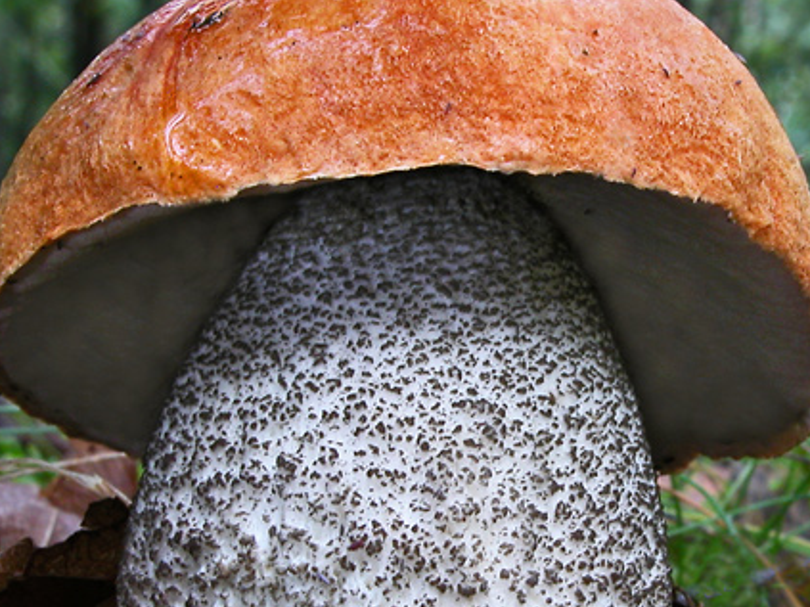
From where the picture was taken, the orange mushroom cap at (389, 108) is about 0.207 m away.
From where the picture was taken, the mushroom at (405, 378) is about 0.237 m away.
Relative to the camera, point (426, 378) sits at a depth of 0.237 m.
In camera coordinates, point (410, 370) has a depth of 0.237 m.
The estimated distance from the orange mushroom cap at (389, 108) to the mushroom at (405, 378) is 0.045 m.
